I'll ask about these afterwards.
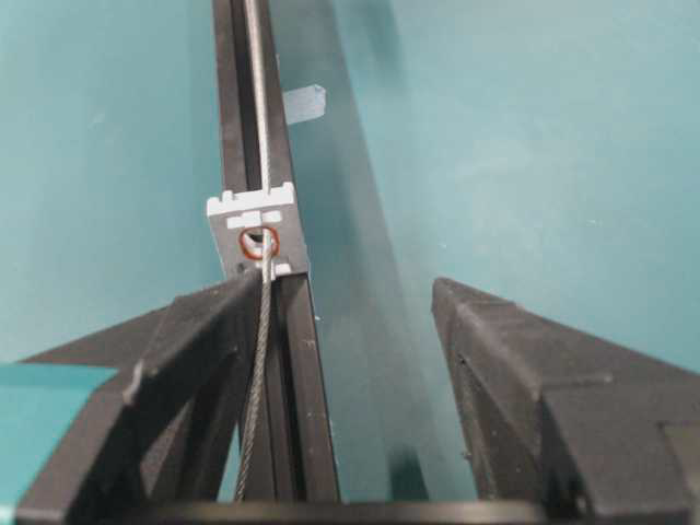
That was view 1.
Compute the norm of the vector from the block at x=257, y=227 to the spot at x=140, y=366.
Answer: About 0.070 metres.
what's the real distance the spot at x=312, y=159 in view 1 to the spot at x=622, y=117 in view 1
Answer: About 0.107 metres.
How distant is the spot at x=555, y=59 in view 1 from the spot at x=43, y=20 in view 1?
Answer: About 0.193 metres.
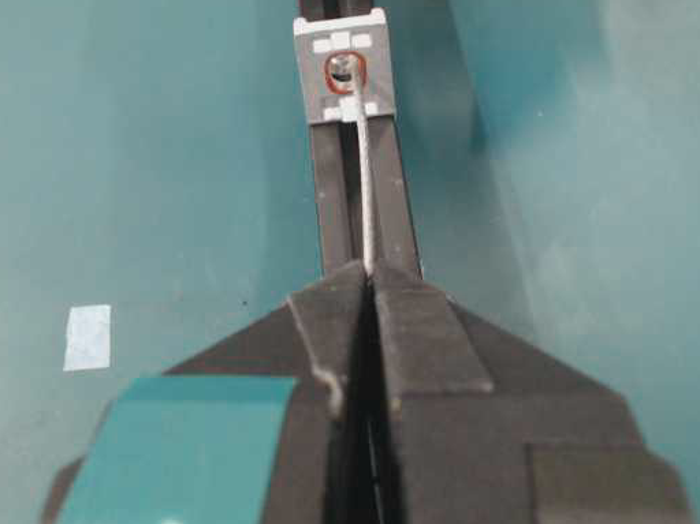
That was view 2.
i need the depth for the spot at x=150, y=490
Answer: About 0.066 metres.
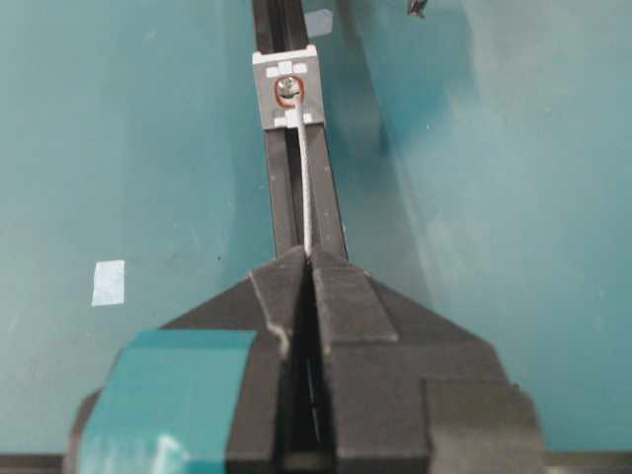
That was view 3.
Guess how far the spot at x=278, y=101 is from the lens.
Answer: About 0.190 metres.
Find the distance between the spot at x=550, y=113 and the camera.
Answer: About 0.247 metres.
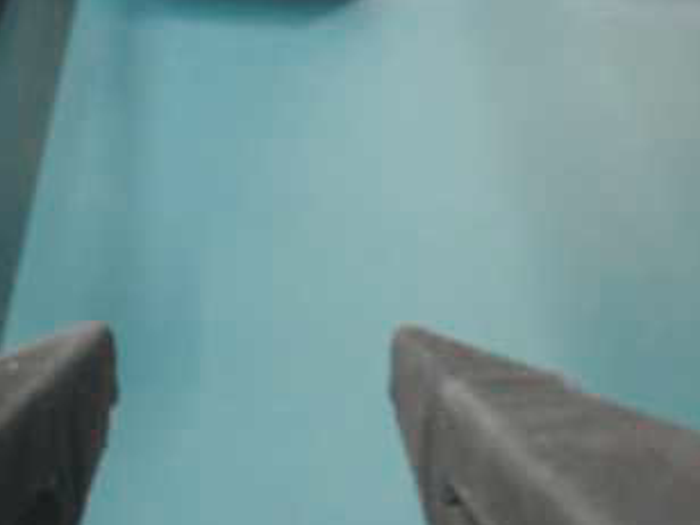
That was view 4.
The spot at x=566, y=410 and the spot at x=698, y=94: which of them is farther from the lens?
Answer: The spot at x=698, y=94.
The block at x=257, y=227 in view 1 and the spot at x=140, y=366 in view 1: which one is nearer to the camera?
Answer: The spot at x=140, y=366 in view 1.
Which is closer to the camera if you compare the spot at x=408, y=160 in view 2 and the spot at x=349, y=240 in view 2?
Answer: The spot at x=349, y=240 in view 2.
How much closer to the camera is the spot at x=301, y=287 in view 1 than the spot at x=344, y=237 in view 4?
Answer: 0.395 metres.
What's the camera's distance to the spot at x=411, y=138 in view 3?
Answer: About 0.242 metres.
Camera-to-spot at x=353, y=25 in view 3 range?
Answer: About 0.278 metres.
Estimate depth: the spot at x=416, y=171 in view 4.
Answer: About 0.602 metres.
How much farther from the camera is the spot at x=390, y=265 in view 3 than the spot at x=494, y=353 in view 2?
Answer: 0.117 metres.
